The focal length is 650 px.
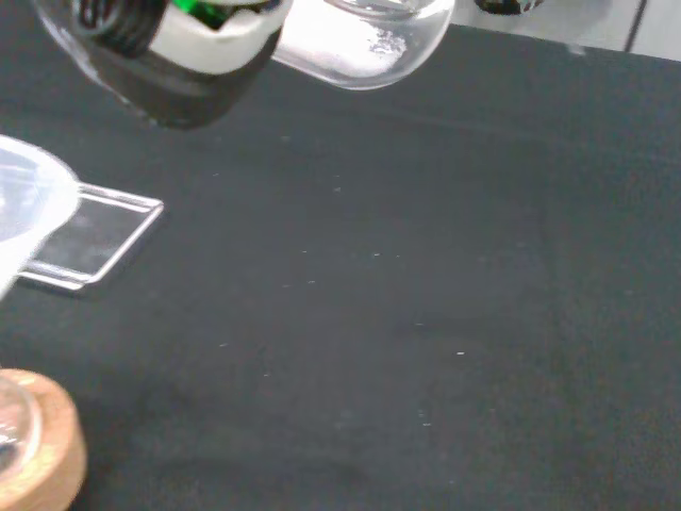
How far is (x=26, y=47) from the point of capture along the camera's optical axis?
0.676m

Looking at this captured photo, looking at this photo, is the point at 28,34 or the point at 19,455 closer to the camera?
the point at 19,455

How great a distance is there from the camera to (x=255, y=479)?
31.0cm

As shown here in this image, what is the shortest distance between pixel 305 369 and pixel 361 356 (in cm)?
3.5

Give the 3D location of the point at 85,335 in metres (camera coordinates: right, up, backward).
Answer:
(-0.145, -0.045, -0.370)

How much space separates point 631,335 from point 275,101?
0.393m

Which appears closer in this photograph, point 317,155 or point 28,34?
point 317,155

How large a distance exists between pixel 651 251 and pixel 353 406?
0.290 metres

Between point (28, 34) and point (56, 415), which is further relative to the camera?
point (28, 34)

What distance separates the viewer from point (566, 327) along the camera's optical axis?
42.3cm

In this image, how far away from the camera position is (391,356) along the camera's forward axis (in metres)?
0.384

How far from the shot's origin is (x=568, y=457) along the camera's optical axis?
1.119 feet

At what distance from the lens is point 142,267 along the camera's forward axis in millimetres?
422

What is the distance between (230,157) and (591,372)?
327 mm

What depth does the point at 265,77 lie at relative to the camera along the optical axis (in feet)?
2.257

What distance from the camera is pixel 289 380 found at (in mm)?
360

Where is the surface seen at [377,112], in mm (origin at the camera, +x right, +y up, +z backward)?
(34, 145, -651)
